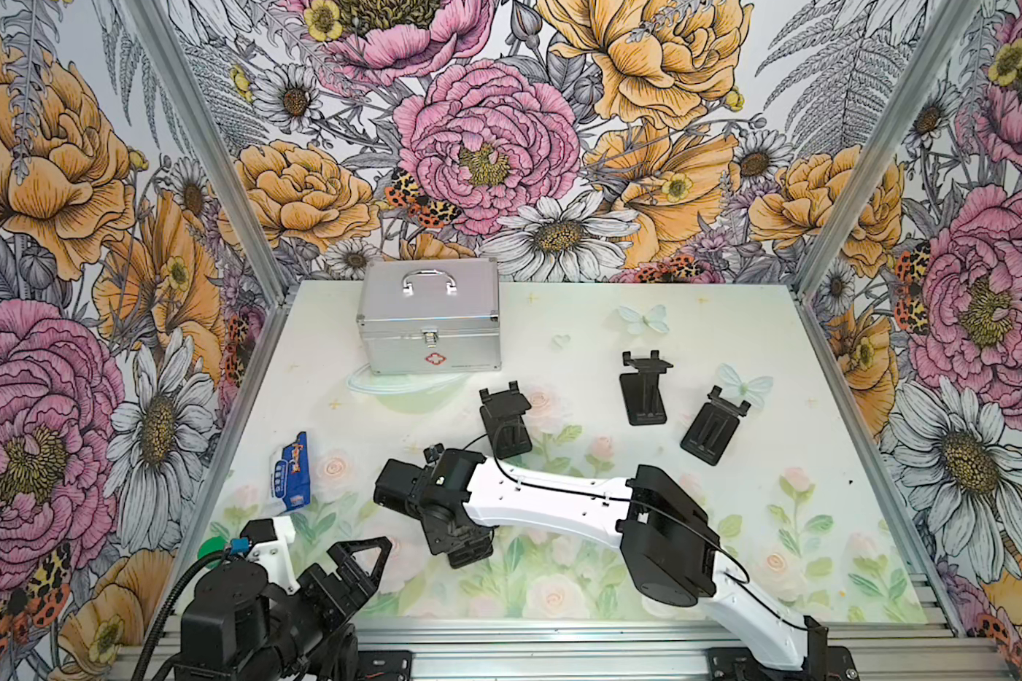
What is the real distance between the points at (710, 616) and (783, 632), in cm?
9.0
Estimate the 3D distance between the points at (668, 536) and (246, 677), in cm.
40.6
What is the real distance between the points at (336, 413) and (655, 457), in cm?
59.3
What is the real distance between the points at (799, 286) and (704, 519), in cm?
87.3
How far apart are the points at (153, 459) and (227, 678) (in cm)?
53.3
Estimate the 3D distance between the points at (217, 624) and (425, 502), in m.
0.240
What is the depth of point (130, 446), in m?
0.803
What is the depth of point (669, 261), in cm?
123.1
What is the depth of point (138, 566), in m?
0.815
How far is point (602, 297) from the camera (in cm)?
123.3
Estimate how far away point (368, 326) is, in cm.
97.3
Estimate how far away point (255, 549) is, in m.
0.579
